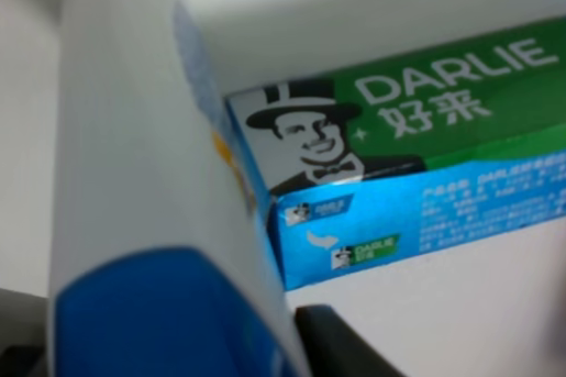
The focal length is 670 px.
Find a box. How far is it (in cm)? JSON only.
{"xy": [385, 161], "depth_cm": 19.1}
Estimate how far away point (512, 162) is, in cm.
19.9
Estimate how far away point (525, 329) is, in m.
0.351
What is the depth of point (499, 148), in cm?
19.5
